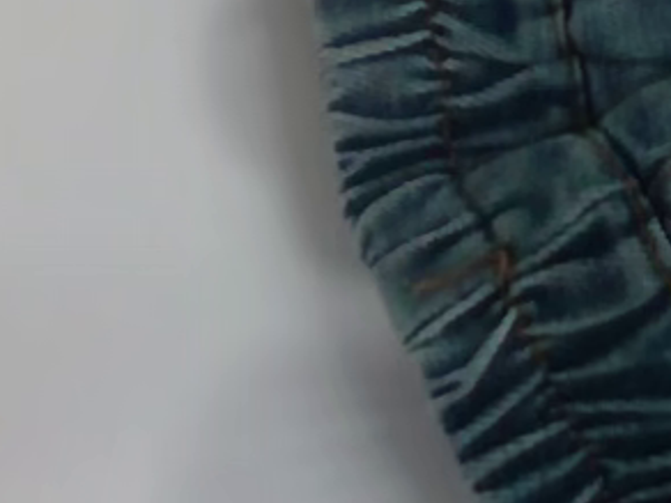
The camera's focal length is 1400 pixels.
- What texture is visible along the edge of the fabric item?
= The edge is puckered into many narrow folds.
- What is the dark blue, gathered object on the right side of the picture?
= It is part of a denim garment with a gathered edge.
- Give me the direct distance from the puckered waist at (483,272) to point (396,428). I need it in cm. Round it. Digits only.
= 3
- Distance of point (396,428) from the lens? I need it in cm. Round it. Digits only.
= 24
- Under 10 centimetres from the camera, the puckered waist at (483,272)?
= Nope.
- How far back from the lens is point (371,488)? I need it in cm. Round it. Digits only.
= 24
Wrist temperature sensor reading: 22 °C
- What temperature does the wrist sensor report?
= 22 °C
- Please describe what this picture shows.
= The picture shows a close view of a gathered blue denim garment with orange-brown stitching, lying against a plain, pale surface.
